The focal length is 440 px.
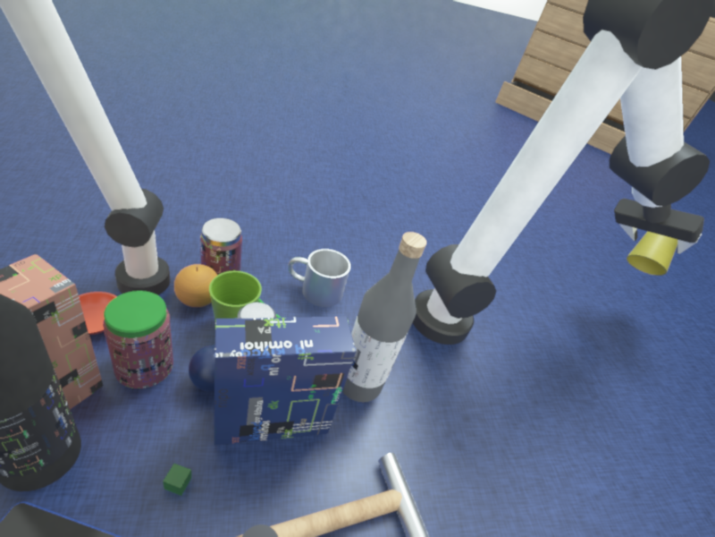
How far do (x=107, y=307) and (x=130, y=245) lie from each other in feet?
0.467

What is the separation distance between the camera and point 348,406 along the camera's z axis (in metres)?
0.681

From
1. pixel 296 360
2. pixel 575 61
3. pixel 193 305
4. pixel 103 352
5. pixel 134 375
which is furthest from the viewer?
pixel 575 61

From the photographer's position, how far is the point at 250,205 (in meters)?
1.023

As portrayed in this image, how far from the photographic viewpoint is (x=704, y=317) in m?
1.089

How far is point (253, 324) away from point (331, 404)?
164 mm

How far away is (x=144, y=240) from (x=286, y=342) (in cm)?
32.6

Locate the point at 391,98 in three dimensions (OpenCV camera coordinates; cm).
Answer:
(13.8, -69.6, 178.8)

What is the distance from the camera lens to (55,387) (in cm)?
46.3

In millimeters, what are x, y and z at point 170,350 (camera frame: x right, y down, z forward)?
(-270, 118, 628)

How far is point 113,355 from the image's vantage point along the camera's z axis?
0.584 meters

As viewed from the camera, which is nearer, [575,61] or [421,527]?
[421,527]

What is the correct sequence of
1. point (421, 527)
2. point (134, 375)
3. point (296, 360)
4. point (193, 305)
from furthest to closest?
1. point (193, 305)
2. point (134, 375)
3. point (421, 527)
4. point (296, 360)

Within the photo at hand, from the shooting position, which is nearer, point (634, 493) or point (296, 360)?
point (296, 360)

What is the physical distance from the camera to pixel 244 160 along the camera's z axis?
1.168 meters

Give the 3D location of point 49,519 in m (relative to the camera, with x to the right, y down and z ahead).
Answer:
(-0.343, 0.279, 0.485)

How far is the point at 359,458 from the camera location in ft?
2.044

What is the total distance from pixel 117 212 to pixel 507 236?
59.5 centimetres

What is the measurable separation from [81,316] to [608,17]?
734 mm

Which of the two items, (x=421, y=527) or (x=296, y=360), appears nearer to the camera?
(x=296, y=360)

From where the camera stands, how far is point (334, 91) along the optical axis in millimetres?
1707

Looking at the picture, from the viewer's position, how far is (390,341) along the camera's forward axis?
0.597 metres

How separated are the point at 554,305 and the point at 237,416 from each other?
0.750 meters
